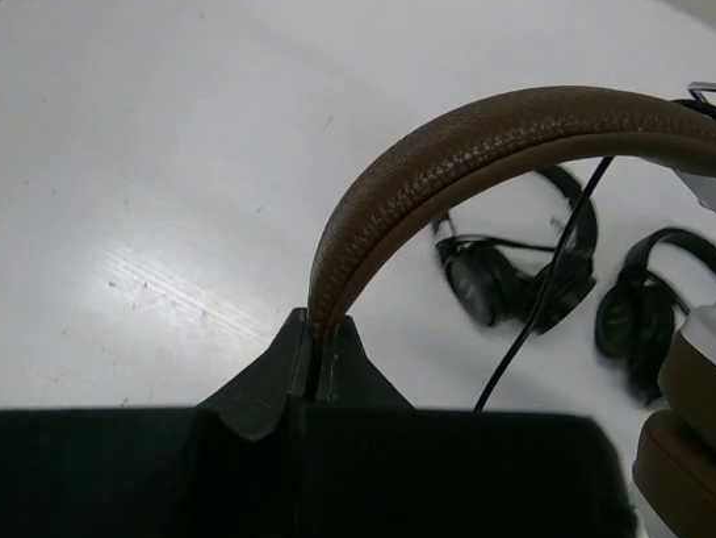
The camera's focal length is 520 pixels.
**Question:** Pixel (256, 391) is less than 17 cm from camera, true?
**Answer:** yep

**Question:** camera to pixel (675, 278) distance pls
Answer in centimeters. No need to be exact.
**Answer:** 49 cm

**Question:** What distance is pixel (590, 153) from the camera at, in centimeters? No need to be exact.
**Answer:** 11 cm

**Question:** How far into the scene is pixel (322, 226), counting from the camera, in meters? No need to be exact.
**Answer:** 0.44 m

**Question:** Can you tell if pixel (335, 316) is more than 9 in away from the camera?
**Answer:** nope

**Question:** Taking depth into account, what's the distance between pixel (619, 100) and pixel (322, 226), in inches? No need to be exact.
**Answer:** 14 in

